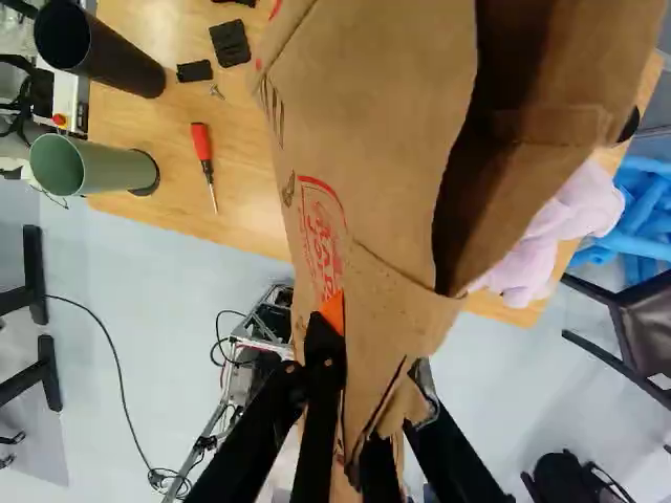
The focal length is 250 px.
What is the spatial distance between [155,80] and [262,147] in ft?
0.69

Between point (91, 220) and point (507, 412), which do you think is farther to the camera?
point (507, 412)

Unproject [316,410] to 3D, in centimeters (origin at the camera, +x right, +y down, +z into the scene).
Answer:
(-1.2, 6.2, 10.4)

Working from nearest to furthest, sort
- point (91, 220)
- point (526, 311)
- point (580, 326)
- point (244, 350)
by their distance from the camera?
1. point (526, 311)
2. point (244, 350)
3. point (91, 220)
4. point (580, 326)

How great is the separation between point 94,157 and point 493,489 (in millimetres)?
560

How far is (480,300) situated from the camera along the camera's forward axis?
58.5 cm

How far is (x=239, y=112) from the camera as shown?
48.1cm

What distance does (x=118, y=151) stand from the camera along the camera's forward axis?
0.43 metres

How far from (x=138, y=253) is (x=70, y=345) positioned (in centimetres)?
81.0

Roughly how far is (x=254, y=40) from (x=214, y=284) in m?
1.18

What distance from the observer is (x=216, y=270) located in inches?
52.21

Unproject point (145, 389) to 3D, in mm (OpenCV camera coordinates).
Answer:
(-1252, 804, 1543)

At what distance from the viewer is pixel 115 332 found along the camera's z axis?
1.43 m

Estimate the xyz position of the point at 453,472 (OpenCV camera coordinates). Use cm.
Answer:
(3.6, 7.1, 8.2)

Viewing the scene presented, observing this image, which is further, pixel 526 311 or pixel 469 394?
pixel 469 394

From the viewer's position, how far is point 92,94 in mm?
471

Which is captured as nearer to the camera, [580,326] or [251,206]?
[251,206]

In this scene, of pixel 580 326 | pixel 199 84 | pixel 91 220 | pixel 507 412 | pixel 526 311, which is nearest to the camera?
pixel 199 84

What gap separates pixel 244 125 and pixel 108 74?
0.20 meters

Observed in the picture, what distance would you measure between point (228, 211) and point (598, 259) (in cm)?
123.4

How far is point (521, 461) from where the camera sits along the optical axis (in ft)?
5.52

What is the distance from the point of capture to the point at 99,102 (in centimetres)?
47.6

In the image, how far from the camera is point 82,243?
128.3cm
